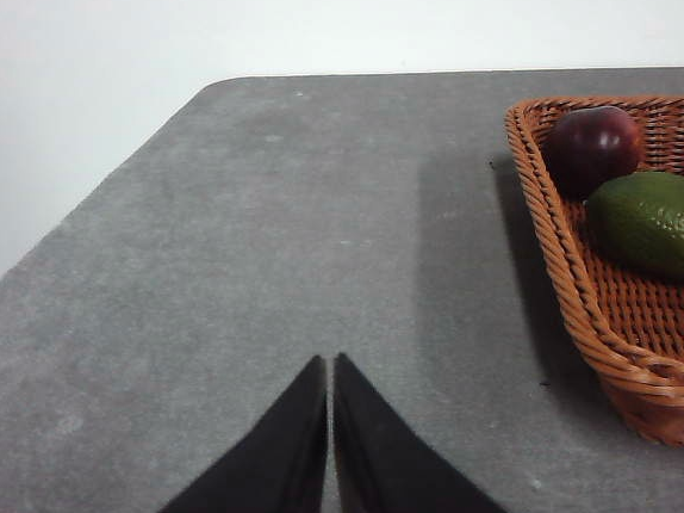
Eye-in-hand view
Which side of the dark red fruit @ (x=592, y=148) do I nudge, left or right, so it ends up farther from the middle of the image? left
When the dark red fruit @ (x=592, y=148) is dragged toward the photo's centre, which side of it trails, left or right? right
